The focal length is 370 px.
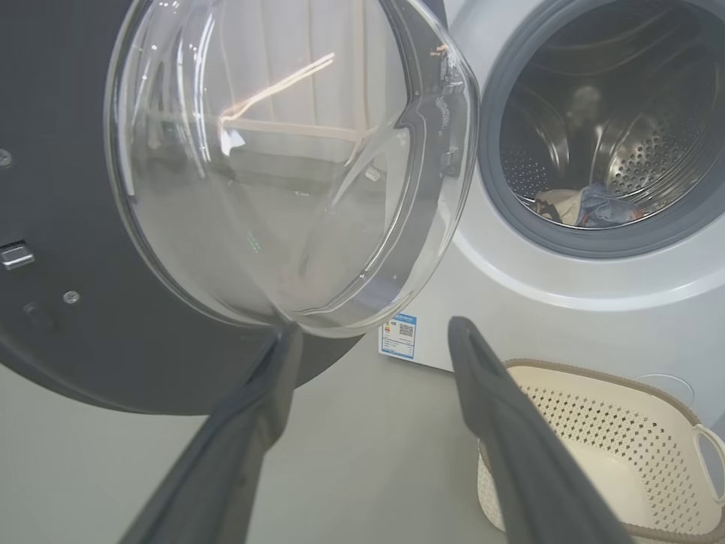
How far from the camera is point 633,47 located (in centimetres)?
62.9

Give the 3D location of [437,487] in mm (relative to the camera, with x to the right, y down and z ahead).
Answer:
(114, 328, 535)

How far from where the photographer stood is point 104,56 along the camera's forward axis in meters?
0.189

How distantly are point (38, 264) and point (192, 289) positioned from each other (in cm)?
8.3

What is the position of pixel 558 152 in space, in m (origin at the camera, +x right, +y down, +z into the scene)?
(0.422, -0.258, 0.778)

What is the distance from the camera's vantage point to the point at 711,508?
1.252ft

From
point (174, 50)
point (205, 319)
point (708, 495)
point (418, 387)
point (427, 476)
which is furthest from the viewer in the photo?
point (418, 387)

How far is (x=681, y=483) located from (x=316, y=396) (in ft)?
1.887

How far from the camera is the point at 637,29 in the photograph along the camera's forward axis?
607 mm

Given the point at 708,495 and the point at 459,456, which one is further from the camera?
the point at 459,456

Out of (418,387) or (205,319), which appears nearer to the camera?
(205,319)

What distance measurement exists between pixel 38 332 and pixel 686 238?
66.0cm

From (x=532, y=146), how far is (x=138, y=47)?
31.10 inches

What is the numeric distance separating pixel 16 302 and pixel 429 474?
0.548m

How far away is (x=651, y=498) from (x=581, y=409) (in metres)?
0.151

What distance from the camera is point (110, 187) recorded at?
207mm

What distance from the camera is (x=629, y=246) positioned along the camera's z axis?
0.489m

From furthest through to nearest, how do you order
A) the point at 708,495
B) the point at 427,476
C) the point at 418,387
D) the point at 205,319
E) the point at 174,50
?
the point at 418,387 > the point at 427,476 > the point at 708,495 > the point at 205,319 > the point at 174,50

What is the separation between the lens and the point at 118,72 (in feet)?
0.638

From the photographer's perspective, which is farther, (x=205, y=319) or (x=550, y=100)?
(x=550, y=100)

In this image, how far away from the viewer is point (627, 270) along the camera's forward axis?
50.3 cm

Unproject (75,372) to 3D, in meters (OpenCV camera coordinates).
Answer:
(-0.167, 0.059, 0.218)

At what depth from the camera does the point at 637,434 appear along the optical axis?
0.527m
